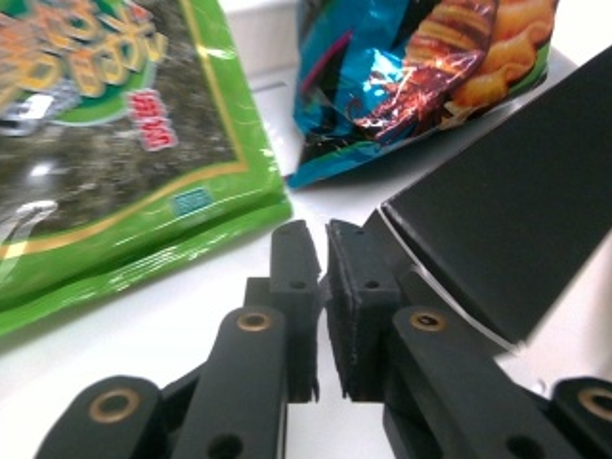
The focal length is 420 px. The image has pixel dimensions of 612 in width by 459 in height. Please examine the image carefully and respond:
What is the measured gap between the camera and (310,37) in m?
0.159

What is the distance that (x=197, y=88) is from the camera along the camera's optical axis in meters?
0.143

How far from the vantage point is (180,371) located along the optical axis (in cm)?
12.6

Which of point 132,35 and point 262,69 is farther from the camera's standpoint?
point 262,69

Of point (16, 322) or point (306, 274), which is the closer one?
point (306, 274)

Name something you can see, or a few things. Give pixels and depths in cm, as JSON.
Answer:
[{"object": "green snack packet", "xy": [81, 144], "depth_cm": 12.3}, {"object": "blue chips bag", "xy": [406, 65], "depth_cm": 15.5}, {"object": "black box", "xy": [542, 192], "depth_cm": 13.1}]

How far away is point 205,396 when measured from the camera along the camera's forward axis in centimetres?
5.4

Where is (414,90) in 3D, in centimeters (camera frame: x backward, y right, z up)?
(-15.8, 4.0, 5.2)

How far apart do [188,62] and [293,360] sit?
11.3 cm

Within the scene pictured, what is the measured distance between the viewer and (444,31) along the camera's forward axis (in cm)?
15.0

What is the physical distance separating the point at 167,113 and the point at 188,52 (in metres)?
0.024

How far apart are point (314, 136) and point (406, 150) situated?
0.197 ft

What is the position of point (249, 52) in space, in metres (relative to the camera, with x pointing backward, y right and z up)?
(-0.193, -0.027, 0.083)

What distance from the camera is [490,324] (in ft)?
0.335

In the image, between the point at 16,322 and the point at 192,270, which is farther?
the point at 192,270

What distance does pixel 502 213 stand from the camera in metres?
0.121

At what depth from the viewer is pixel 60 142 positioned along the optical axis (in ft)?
0.393

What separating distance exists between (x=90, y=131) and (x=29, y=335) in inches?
2.55
